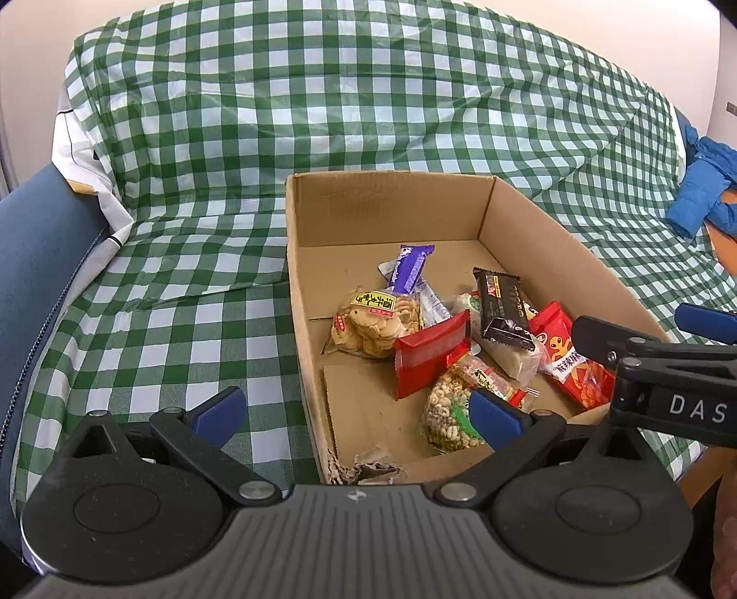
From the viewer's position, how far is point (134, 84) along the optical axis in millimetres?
385

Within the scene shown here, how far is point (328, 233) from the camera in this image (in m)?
0.428

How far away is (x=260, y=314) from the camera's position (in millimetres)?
384

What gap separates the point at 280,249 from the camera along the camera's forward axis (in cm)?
47.1

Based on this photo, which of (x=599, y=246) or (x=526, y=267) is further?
(x=599, y=246)

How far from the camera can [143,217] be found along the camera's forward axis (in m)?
0.527

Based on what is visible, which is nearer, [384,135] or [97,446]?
[97,446]

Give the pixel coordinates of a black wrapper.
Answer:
(502, 306)

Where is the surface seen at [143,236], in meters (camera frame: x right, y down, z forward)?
(-0.357, -0.120, 0.474)

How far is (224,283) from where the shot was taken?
1.360 ft

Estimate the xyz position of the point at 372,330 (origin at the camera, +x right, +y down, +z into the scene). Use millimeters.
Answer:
(11, 17, 284)

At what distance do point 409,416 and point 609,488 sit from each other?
0.219 meters

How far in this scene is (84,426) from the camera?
70 mm

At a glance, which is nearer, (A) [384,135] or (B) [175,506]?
(B) [175,506]

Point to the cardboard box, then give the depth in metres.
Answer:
[295, 257], 0.244 metres

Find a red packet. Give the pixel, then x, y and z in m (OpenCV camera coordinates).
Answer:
(431, 353), at (0.056, 0.035, 0.265)

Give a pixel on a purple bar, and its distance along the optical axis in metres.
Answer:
(410,269), 0.353 metres

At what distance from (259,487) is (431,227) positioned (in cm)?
43.5

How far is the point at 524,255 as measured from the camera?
0.387 meters

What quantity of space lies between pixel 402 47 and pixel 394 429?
0.626 meters

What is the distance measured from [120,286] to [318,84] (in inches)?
18.15
